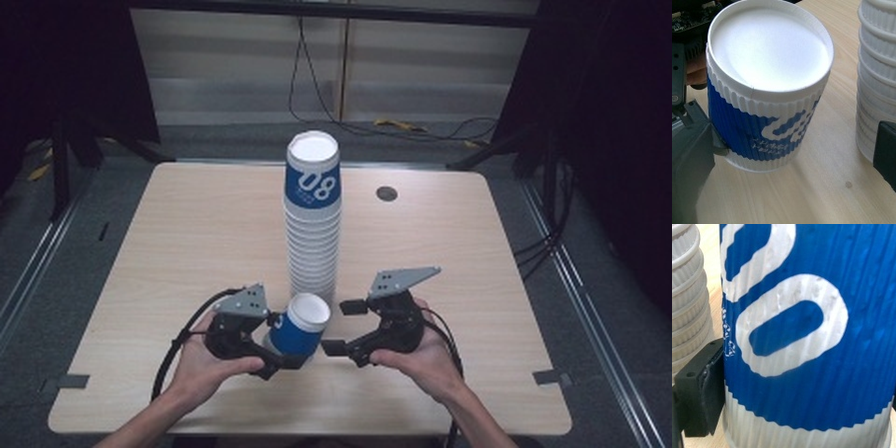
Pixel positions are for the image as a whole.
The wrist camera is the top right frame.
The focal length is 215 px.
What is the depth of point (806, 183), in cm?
21.3
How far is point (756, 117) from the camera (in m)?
0.101
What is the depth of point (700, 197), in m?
0.232
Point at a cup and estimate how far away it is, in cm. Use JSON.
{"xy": [770, 89], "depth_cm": 8.9}
